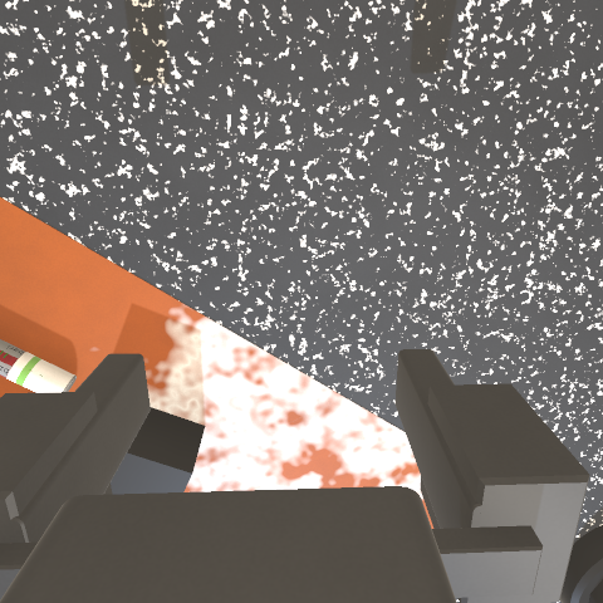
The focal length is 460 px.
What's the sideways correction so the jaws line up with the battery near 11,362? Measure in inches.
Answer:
left 4.8
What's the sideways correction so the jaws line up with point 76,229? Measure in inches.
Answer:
left 3.5
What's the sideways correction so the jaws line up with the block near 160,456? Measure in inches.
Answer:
left 2.2
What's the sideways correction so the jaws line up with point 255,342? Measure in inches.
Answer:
left 0.5
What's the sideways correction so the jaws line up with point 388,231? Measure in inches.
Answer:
right 2.0
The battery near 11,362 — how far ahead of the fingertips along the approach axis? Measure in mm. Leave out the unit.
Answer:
50
